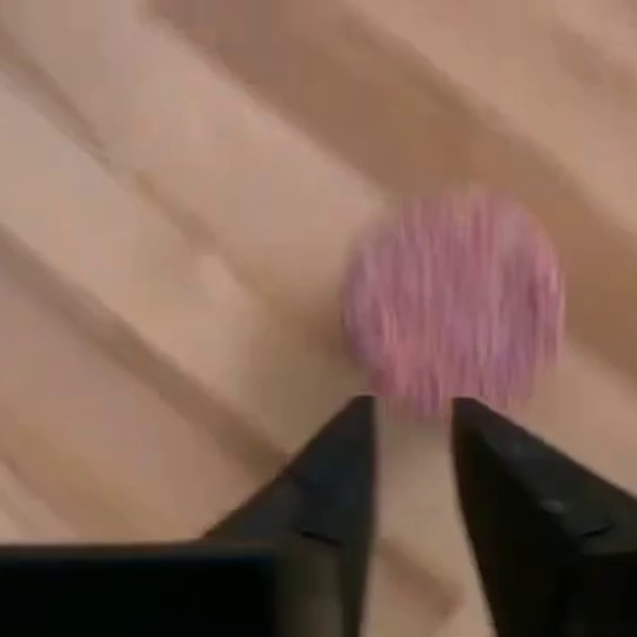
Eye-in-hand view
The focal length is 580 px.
The separation between the fingertips and the pink holder @ (452, 305) measures 4.7 centimetres.
